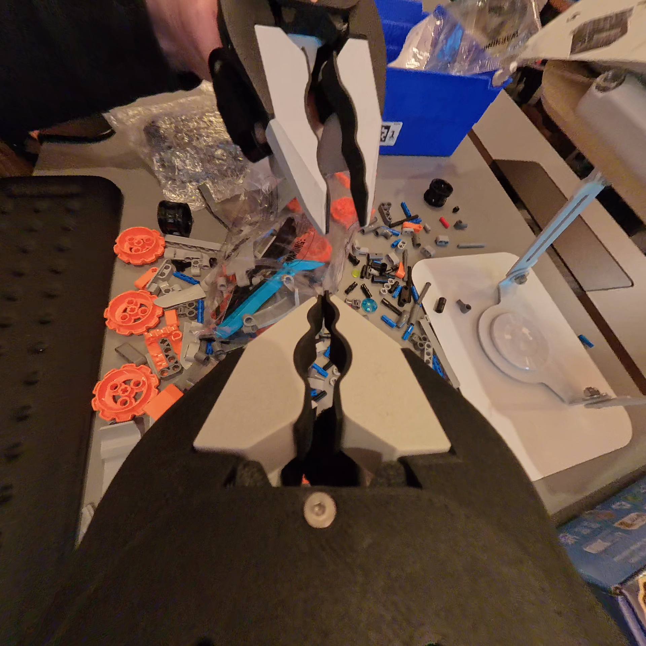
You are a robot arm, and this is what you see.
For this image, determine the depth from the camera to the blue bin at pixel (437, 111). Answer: 34.3 centimeters.
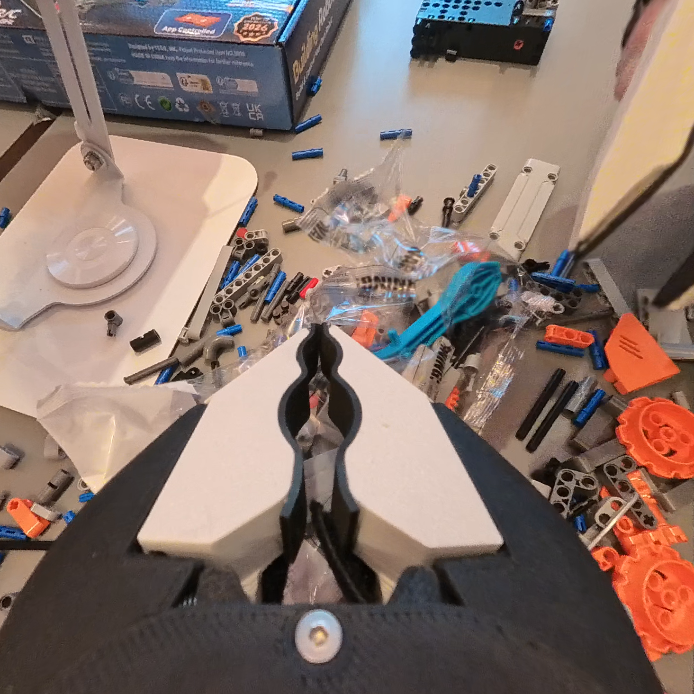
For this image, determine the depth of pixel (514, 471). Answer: 7.8 centimeters.
